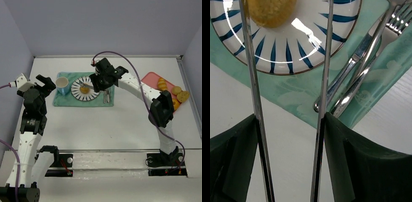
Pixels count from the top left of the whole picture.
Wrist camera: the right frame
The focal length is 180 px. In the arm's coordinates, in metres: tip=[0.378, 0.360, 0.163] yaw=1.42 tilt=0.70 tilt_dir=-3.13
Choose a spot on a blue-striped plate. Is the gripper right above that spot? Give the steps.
Blue-striped plate: pixel (288, 53)
Where the gripper would land: (306, 89)
Error right in the picture ≈ -0.024 m
Error up in the picture ≈ 0.052 m
Picture right, in the arm's axes = (cos(yaw), sin(yaw)) = (cos(1.42), sin(1.42)) = (0.150, 0.989)
Picture up, in the arm's axes = (-sin(yaw), cos(yaw)) = (-0.989, 0.150)
Move = error right · picture right + error up · picture up = -0.024 · (0.150, 0.989) + 0.052 · (-0.989, 0.150) = (-0.055, -0.016) m
Target = tip + move = (0.378, 0.360) + (-0.055, -0.016) = (0.323, 0.344) m
Distance to move = √((-0.055)² + (-0.016)²) = 0.057 m
Lined up (within 0.02 m)? 0.057 ≥ 0.02, so no
